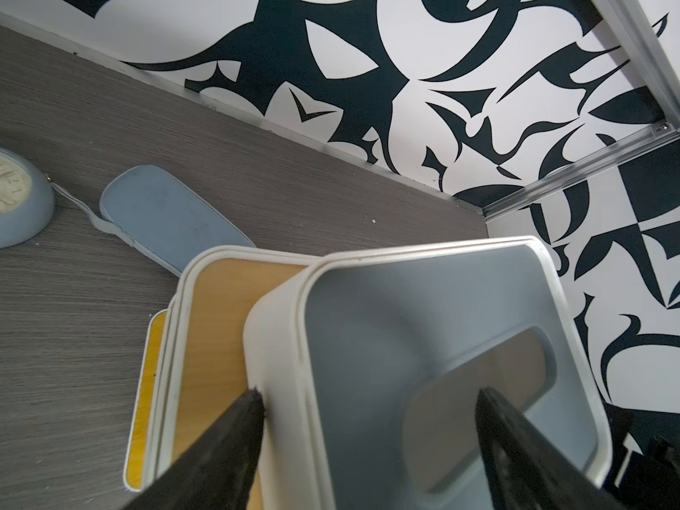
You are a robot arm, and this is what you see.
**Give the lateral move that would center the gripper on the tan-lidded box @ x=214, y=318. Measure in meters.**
0.064 m to the left

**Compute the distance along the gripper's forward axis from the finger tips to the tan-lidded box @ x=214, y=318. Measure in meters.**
0.032 m

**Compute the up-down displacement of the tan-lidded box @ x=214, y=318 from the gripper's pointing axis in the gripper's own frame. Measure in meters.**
0.008 m up

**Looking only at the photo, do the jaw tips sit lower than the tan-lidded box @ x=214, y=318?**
yes

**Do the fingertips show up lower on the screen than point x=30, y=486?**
no

